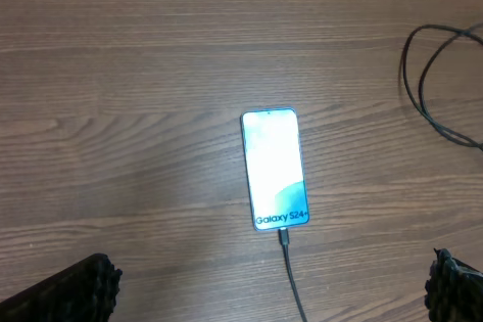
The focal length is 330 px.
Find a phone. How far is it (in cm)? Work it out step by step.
Pixel: (271, 132)
Edge pixels: (267, 109), (282, 227)
Apparent span = sqrt((282 - 267)^2 + (227 - 109)^2) = 119 px
Real span ≈ 15.7 cm
Distance from the camera = focal length * real span / apparent span = 330 * 15.7 / 119 = 43.5 cm
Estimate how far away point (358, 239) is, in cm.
46.8
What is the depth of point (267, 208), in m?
0.435
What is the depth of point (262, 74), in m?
0.462
